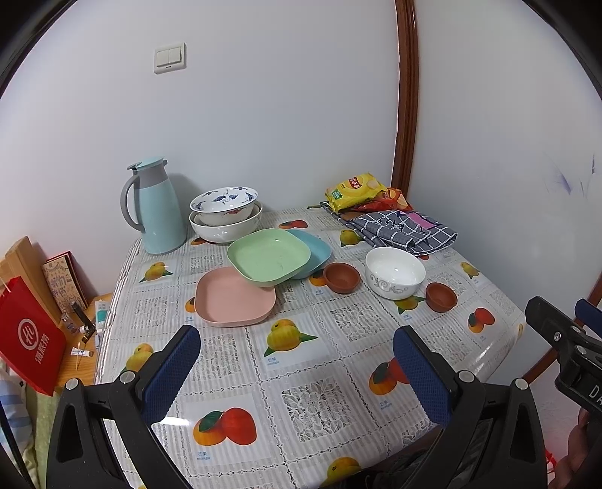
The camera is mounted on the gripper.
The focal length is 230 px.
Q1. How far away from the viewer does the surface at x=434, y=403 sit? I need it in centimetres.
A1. Roughly 6.4 cm

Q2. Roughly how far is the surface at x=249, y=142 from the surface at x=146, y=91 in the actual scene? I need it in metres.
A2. Roughly 0.363 m

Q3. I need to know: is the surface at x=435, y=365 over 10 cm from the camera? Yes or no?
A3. No

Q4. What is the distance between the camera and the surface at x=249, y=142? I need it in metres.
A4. Roughly 0.603 m

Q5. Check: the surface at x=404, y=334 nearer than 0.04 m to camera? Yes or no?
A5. No

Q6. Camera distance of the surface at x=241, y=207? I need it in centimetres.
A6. Roughly 51.4 cm

